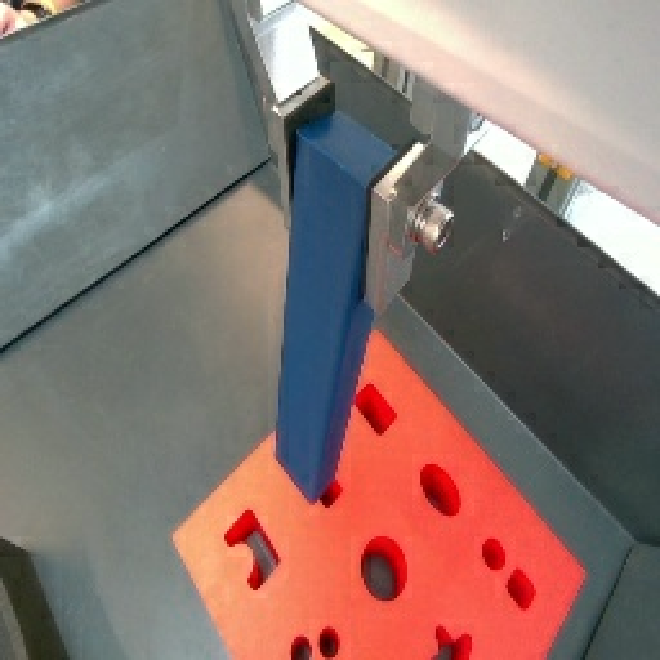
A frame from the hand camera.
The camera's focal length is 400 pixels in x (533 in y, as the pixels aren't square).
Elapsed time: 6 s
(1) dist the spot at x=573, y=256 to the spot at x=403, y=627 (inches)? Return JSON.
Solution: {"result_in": 10.4}
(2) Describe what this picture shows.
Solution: A gripper holds a long blue rectangular bar upright over a red-orange board with variously shaped holes, inside a grey-walled bin.
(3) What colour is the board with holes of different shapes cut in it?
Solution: The board is bright red-orange.
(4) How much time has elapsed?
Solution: The elapsed time is 6 seconds.
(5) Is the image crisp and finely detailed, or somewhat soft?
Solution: The image is somewhat soft and lacks fine detail.
